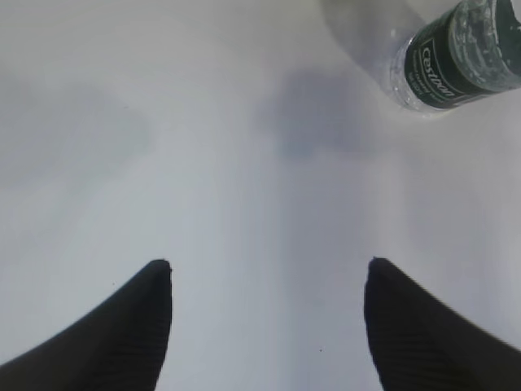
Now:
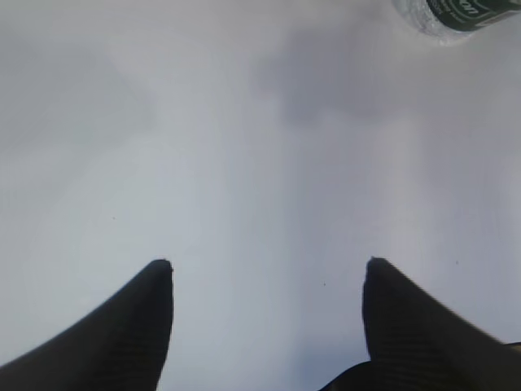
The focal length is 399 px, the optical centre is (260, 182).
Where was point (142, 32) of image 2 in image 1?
[148, 107]
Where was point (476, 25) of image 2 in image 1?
[453, 105]
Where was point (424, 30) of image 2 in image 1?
[407, 106]
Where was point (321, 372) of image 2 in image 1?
out of view
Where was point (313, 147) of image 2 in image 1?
[307, 212]
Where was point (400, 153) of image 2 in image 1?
[390, 218]
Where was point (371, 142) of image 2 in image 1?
[362, 207]
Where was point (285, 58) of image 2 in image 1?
[280, 130]
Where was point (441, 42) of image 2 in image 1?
[423, 116]
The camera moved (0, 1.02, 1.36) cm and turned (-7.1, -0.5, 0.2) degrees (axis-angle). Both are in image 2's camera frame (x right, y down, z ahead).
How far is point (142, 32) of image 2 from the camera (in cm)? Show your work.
Same point in image 1: (148, 107)
Lens distortion: small
Corrected for the turn = (148, 107) rotated by (7.1, 0.5, -0.2) degrees = (148, 55)
Parallax in y = 55 - 32 = 23 px
Pixels from centre = 55 - 182 = -127 px
Depth = (focal length × move down - pixels from centre × move ahead) / parallax = (399 × 1.02 - (-127) × 1.36) / 23 = (406.98 - (-172.72)) / 23 = 579.7 / 23 = 25.2 cm
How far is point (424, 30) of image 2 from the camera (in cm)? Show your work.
Same point in image 1: (407, 106)
Lens distortion: small
Corrected for the turn = (407, 106) rotated by (7.1, 0.5, -0.2) degrees = (415, 52)
Parallax in y = 52 - 30 = 22 px
Pixels from centre = 52 - 182 = -130 px
Depth = (focal length × move down - pixels from centre × move ahead) / parallax = (399 × 1.02 - (-130) × 1.36) / 22 = (406.98 - (-176.8)) / 22 = 583.78 / 22 = 26.5 cm
